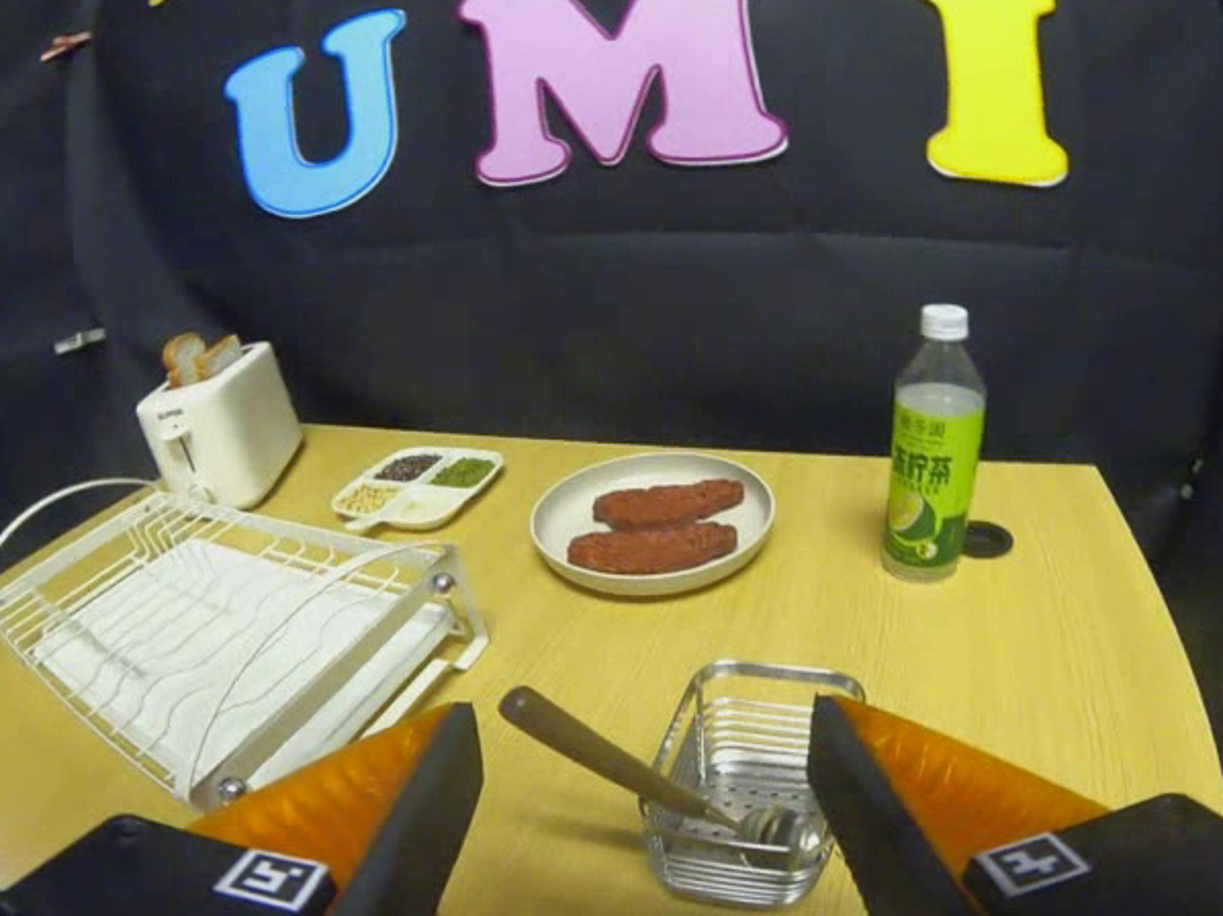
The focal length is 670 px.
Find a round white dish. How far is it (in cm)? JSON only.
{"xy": [559, 520], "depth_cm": 55.6}
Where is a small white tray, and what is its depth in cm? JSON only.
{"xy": [420, 485], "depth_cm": 62.8}
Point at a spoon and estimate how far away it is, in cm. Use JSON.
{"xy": [630, 769], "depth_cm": 20.5}
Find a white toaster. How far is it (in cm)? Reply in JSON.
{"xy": [219, 424], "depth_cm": 60.1}
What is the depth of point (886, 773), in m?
0.103
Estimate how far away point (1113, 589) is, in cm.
38.7
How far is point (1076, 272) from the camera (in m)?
0.602
